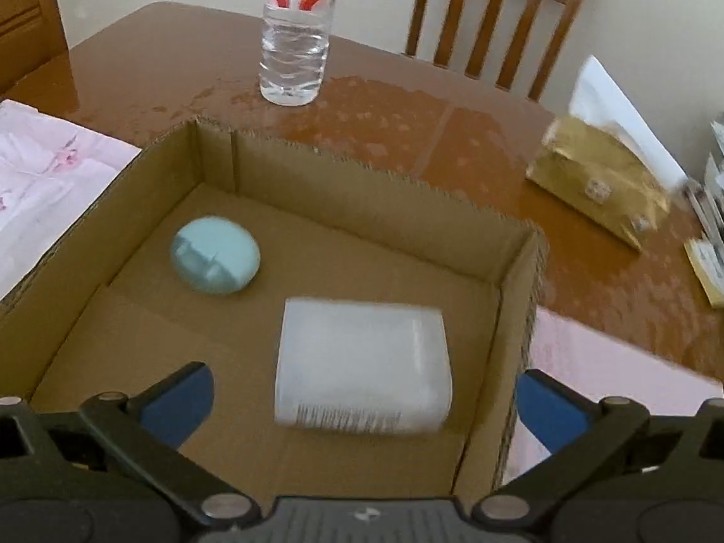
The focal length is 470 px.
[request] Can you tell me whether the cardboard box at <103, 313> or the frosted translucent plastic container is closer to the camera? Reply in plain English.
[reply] The frosted translucent plastic container is closer to the camera.
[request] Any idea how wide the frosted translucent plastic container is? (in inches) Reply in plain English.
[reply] Maybe 3.2 inches.
